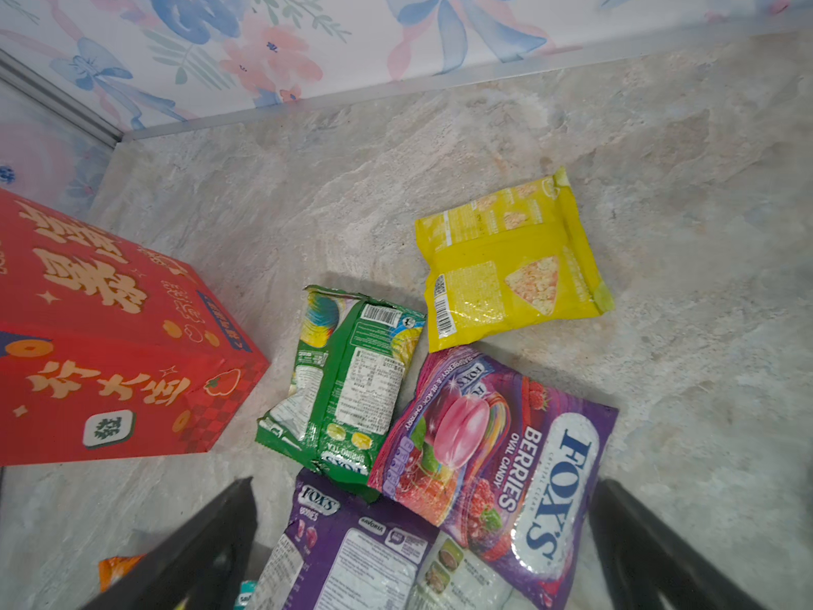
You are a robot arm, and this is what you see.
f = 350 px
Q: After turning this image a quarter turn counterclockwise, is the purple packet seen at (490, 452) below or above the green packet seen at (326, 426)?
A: above
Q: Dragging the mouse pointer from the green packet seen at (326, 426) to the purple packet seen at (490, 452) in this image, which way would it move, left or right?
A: right
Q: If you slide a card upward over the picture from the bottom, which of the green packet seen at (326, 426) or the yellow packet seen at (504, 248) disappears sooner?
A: the green packet
